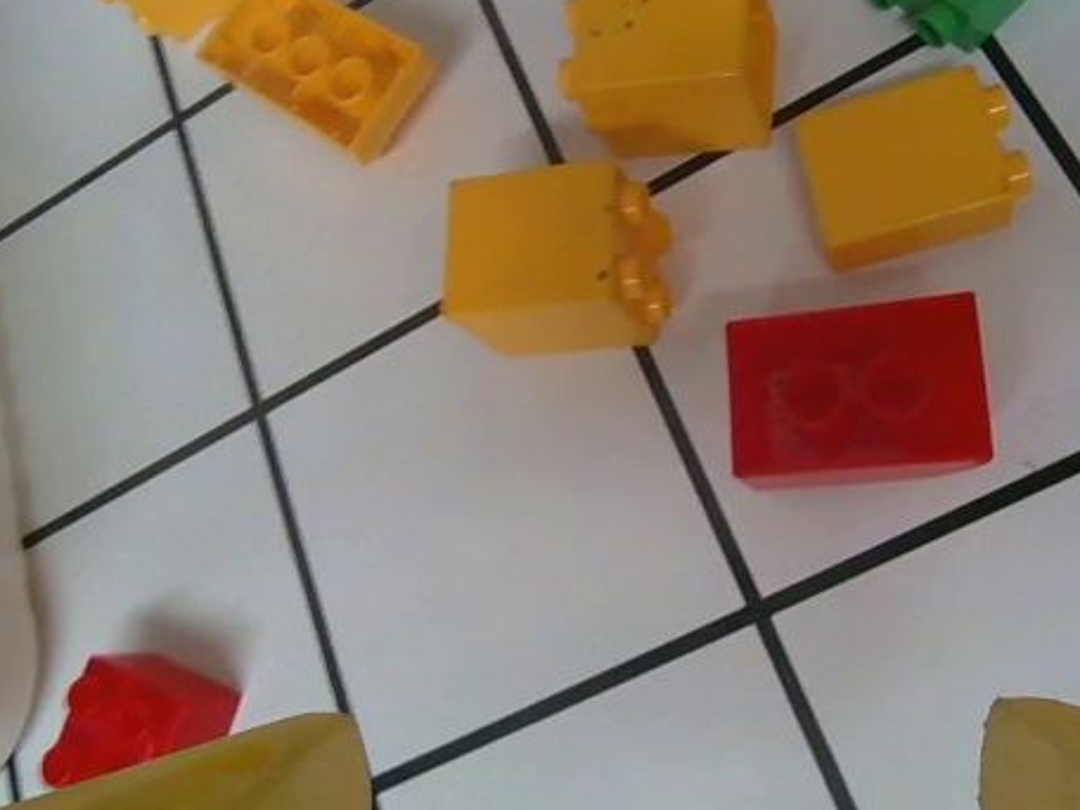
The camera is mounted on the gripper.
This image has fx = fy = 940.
<question>Is the orange-yellow brick at pixel 313,58 narrow enough for the robot's fingers, which open to 0.014 m?</question>
<answer>No</answer>
<question>in this photo, which way does the orange-yellow lego at pixel 666,72 have to slide to end up at the orange-yellow brick at pixel 313,58: right or left?</question>
<answer>Left</answer>
